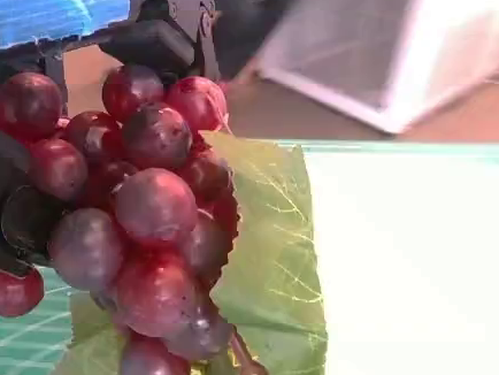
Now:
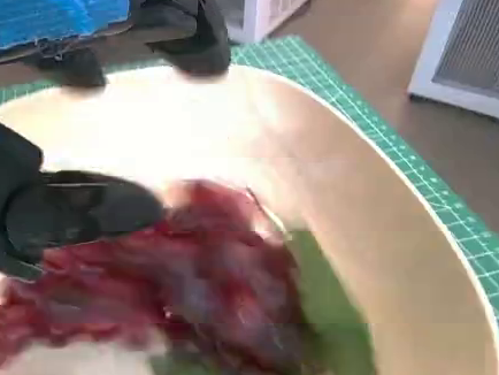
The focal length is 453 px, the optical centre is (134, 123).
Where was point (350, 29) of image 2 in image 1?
out of view
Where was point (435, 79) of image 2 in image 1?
out of view
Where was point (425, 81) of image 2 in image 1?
out of view
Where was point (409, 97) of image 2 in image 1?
out of view
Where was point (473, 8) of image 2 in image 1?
out of view
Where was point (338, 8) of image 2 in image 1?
out of view
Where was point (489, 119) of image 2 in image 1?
out of view
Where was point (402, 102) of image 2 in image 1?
out of view
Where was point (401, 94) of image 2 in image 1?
out of view
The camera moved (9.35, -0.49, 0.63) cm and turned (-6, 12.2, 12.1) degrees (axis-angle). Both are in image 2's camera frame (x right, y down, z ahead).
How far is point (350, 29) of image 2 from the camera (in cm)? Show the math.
Match in image 1: out of view, so can't triangulate
Depth ≈ 188.0 cm
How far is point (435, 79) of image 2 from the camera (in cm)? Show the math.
Match in image 1: out of view, so can't triangulate
Depth ≈ 141.0 cm
